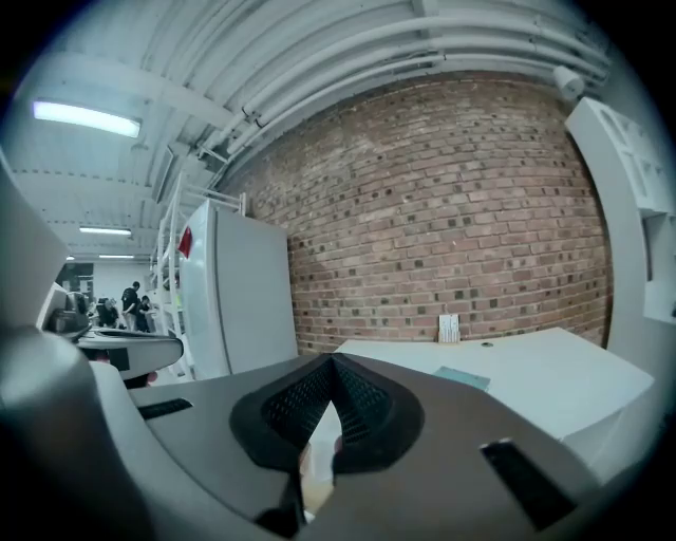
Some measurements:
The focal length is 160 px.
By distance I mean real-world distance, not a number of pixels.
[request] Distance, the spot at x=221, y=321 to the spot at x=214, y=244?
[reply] Estimated: 341 mm.
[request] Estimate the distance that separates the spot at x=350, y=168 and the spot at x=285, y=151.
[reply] approx 701 mm
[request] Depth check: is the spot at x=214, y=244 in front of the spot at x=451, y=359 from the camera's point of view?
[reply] No
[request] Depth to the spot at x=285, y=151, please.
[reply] It's 1155 mm away.
